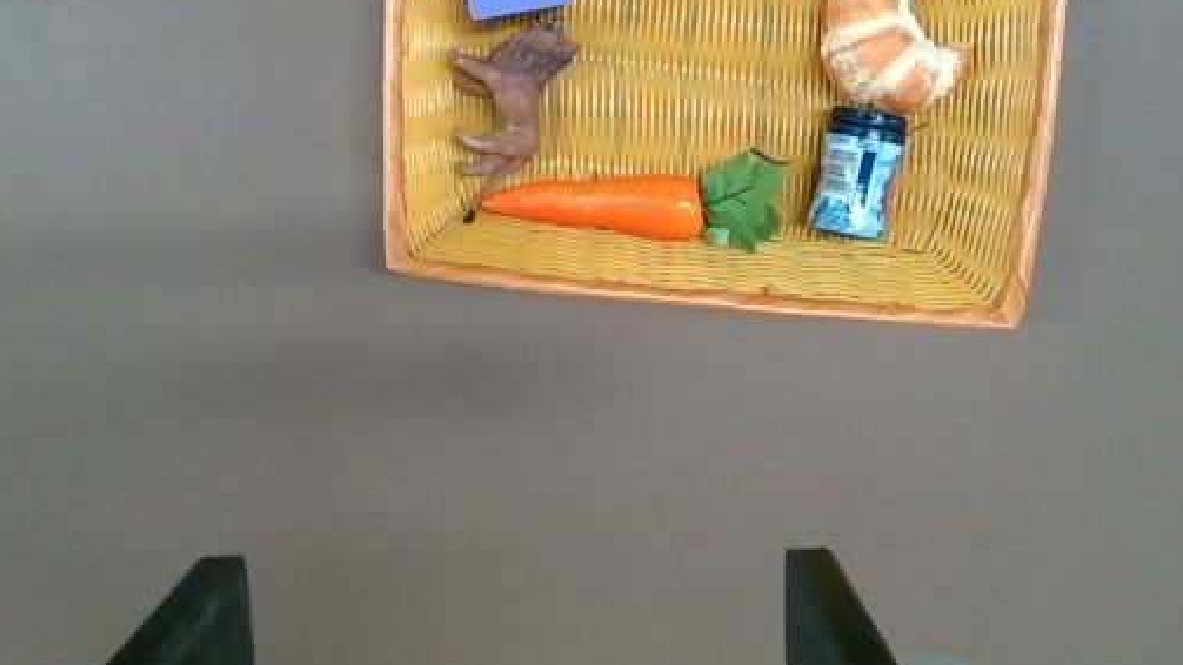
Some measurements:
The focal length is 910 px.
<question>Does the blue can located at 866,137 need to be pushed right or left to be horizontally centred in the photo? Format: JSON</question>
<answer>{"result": "left"}</answer>
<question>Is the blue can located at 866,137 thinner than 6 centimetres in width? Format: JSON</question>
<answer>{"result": true}</answer>
